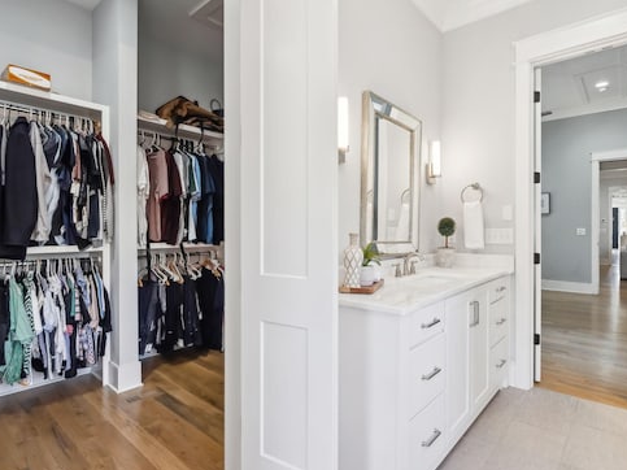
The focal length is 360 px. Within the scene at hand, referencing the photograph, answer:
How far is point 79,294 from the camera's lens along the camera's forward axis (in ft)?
8.56

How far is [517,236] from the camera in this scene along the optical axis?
2.49 meters

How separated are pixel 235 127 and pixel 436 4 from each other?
2.18 m

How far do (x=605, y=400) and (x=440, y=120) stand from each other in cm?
232

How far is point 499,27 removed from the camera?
2.60m

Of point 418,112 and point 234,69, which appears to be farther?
point 418,112

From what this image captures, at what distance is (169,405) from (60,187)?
1565 millimetres

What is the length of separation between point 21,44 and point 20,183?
3.78 feet

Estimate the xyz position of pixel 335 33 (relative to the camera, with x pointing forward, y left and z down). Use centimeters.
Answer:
(114, -7, -63)

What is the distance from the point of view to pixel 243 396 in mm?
1419

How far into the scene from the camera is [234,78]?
58.9 inches

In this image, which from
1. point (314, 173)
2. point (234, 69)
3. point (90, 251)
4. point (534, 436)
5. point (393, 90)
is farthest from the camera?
point (90, 251)

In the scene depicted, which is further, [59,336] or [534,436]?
[59,336]

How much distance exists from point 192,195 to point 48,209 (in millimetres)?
966

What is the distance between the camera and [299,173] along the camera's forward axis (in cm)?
123

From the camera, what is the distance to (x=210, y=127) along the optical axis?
342 cm

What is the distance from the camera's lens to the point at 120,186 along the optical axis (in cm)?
272

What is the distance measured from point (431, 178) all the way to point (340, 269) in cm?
133

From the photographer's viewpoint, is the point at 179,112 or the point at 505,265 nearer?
the point at 505,265

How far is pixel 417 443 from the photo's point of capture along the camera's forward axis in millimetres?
1421

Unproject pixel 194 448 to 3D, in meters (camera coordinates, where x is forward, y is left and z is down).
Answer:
(1.93, 0.60, 1.09)

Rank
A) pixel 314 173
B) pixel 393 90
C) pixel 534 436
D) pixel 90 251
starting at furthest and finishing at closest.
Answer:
1. pixel 90 251
2. pixel 393 90
3. pixel 534 436
4. pixel 314 173

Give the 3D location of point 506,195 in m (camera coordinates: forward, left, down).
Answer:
(2.55, -1.44, -0.29)
